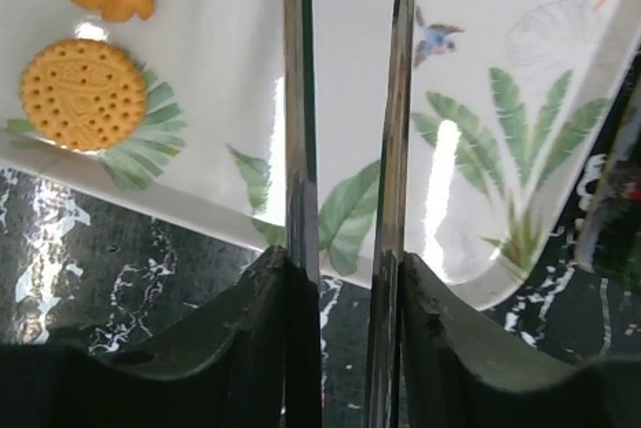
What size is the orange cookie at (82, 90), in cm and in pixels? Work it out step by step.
Actual size ≈ 4.6 cm
Edge pixels: (82, 39), (82, 150)
Size in pixels = 150 - 39 = 111 px
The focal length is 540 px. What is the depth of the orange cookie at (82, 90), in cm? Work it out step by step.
Distance from the camera = focal length * actual size / size in pixels = 540 * 4.6 / 111 = 22.4 cm
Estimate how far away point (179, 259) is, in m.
0.267
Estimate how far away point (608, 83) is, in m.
0.301
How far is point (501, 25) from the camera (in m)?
0.285
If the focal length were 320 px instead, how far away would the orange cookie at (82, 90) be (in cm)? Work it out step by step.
Distance from the camera = focal length * actual size / size in pixels = 320 * 4.6 / 111 = 13.3 cm
